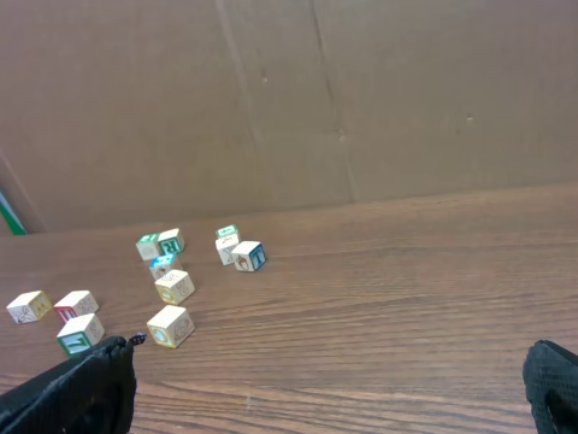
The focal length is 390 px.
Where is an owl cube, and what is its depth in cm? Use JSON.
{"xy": [171, 326], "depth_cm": 40.1}
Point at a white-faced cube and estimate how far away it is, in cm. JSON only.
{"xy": [81, 333], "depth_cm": 42.1}
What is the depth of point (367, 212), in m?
0.61
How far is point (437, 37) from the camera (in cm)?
51.7
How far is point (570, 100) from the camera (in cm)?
51.4
